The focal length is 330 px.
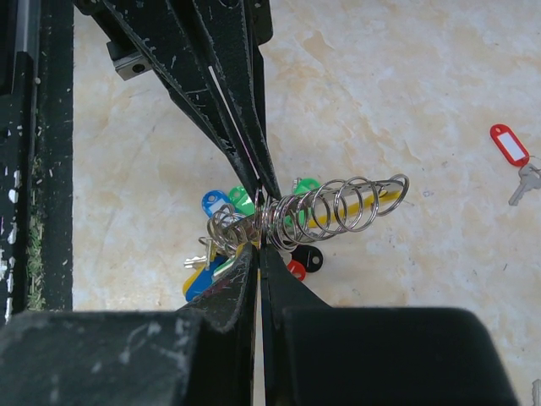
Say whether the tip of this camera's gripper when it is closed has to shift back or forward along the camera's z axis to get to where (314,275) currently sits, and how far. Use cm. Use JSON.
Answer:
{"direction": "forward", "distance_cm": 12.3}

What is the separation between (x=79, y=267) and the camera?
25.7cm

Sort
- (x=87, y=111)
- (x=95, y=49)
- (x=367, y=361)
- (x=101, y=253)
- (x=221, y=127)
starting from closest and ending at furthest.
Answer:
(x=367, y=361) < (x=221, y=127) < (x=101, y=253) < (x=87, y=111) < (x=95, y=49)

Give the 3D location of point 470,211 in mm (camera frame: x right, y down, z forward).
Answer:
(185, 6, 303)

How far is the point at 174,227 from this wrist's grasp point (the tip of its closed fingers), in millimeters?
146

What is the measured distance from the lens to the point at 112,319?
33 mm

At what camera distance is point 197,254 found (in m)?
0.269

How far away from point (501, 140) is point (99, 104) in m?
0.391

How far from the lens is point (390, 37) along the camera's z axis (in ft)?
1.183

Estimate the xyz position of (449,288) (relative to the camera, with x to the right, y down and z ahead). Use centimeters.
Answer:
(15.2, 7.0, 27.9)

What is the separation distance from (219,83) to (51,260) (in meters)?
0.238

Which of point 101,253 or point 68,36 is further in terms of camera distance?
point 68,36

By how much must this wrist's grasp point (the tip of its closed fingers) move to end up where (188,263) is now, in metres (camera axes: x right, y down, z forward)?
(-0.061, 0.026, 0.115)

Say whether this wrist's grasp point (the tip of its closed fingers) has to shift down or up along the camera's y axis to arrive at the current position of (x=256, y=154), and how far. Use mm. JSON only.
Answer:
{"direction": "up", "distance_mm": 41}

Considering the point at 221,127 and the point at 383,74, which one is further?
the point at 383,74

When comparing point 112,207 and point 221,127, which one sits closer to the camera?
point 221,127

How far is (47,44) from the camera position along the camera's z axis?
0.337 metres

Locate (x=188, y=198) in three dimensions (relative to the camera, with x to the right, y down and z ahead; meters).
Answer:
(-0.069, -0.006, 0.283)

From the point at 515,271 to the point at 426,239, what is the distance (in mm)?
83

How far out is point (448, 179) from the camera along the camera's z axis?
0.312m

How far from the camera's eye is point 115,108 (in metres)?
0.303

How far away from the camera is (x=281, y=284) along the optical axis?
0.312ft

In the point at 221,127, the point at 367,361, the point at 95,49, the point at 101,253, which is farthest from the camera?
the point at 95,49

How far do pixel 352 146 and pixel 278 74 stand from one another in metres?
0.105

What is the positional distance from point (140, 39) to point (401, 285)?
0.258m

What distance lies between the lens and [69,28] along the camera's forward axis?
0.334 meters

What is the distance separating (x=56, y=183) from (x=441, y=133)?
36.7 centimetres
